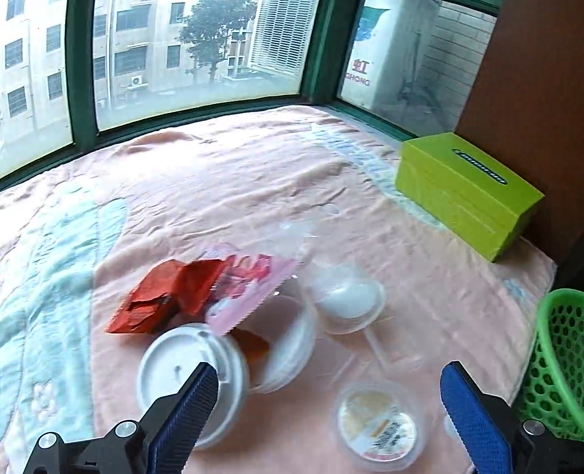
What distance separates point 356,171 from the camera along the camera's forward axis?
514mm

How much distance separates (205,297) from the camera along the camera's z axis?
22.1 centimetres

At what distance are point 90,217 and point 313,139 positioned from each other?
1.419ft

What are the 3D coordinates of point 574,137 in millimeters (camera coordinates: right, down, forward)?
(428, -183, 314)

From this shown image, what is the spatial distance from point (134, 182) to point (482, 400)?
482mm

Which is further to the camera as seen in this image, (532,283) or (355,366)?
(532,283)

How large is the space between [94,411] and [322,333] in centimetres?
20.9

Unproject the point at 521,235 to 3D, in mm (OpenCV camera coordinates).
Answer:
(404, -18, 440)

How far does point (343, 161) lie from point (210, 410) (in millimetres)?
485

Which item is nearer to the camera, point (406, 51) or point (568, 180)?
point (568, 180)

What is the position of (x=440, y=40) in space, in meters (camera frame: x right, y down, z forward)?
(0.561, -0.836, 0.977)

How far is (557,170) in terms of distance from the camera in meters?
0.358

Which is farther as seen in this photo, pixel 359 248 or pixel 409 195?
pixel 409 195

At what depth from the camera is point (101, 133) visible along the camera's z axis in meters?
0.539

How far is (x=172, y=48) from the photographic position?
1.763ft

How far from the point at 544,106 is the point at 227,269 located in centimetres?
51.8

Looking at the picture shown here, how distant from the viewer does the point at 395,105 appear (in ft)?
3.424

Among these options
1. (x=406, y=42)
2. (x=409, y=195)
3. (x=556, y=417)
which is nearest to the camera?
(x=556, y=417)

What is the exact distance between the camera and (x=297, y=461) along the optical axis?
0.172m

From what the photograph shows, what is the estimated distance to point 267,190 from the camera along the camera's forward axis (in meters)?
0.429

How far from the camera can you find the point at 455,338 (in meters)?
0.264

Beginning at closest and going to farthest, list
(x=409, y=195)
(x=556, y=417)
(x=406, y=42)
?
(x=556, y=417)
(x=409, y=195)
(x=406, y=42)

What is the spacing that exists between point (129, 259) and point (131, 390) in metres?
0.148
